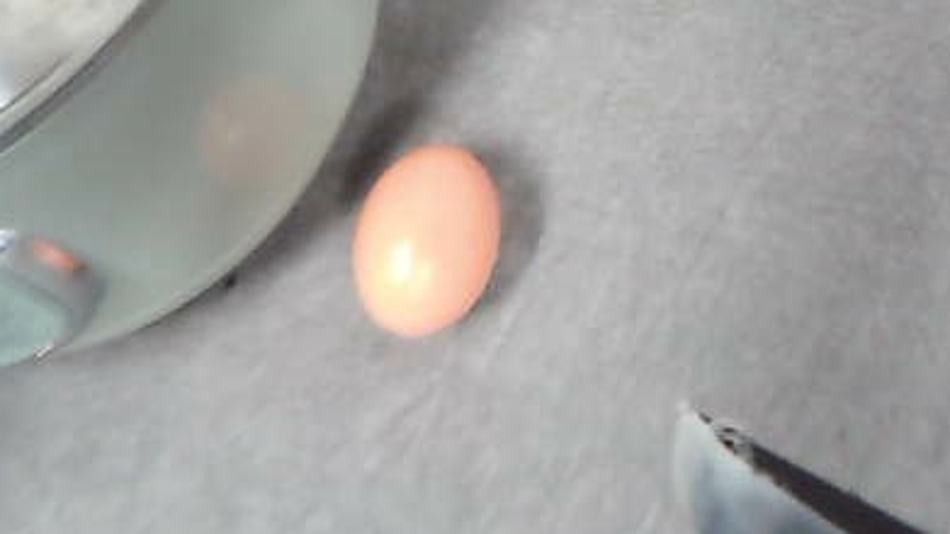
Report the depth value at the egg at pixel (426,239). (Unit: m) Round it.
0.31
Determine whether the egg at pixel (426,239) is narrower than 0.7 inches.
No
